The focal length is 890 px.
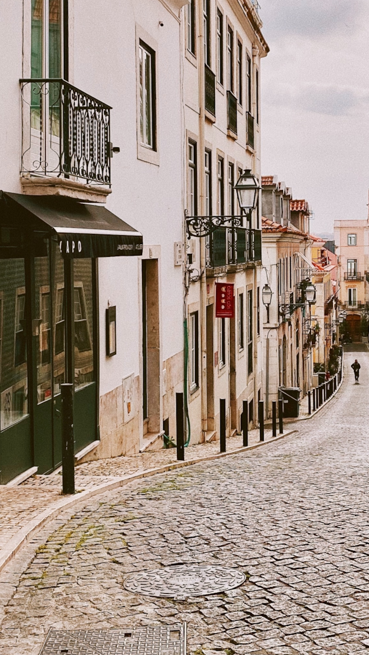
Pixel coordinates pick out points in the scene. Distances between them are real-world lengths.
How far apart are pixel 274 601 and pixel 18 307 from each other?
490 cm

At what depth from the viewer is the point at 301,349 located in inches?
1879

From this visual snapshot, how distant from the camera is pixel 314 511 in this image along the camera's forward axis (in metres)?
7.03

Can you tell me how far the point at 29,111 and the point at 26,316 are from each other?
2.04 meters

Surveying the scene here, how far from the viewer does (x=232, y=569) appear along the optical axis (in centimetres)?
544

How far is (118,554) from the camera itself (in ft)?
19.4

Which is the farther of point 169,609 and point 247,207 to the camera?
point 247,207

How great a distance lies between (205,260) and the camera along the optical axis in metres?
18.7

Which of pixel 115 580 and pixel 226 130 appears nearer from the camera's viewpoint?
pixel 115 580

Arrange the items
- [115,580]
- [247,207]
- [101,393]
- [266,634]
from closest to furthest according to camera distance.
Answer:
1. [266,634]
2. [115,580]
3. [101,393]
4. [247,207]

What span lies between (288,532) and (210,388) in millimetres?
13695

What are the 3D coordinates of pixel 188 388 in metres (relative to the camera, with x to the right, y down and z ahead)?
(0.09, 1.19, 17.61)

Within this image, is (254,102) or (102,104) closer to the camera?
(102,104)

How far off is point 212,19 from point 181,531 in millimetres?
15912

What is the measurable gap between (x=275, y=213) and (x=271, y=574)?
33.6 meters

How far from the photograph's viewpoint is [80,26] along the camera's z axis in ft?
35.4

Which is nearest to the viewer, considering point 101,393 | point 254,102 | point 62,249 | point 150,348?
point 62,249

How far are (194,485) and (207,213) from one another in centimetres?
1175

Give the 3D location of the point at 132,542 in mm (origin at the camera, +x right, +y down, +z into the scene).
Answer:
(-344, 1456, 6180)

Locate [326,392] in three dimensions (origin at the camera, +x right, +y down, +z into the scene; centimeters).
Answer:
(714, 325, 4459)

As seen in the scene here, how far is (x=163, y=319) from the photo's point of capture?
15322mm

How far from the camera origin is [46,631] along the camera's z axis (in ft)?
15.0

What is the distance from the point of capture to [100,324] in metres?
11.7
